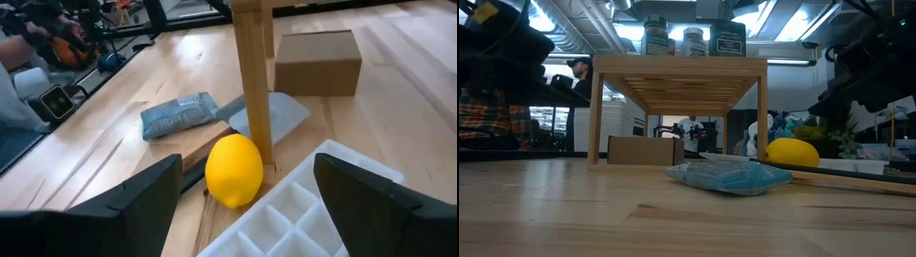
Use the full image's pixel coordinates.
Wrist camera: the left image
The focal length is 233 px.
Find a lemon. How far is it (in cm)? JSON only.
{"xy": [234, 170], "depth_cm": 18.2}
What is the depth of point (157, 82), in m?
0.436
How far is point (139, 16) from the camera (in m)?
3.353
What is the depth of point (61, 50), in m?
2.643
